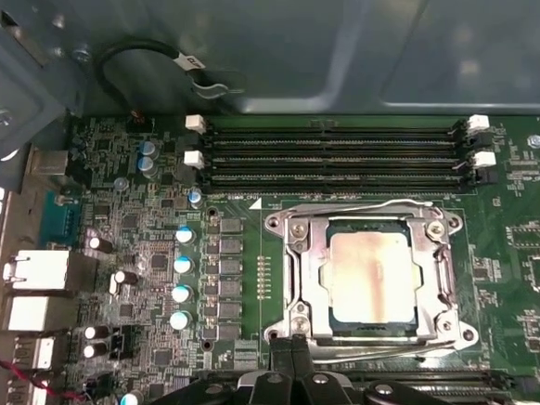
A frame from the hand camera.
If you stretched a string from the cpu seen at (373, 279) straight to the spot at pixel (378, 258), how long would it be? In centimetres, please. No need to be exact.

1 cm

Is the spot at pixel (392, 387) farther from the camera than the cpu seen at (373, 279), or is it the other way around?
A) the spot at pixel (392, 387) B) the cpu seen at (373, 279)

B

Looking at this photo, what's the depth of the spot at pixel (324, 190)?
A) 19 cm B) 38 cm

A

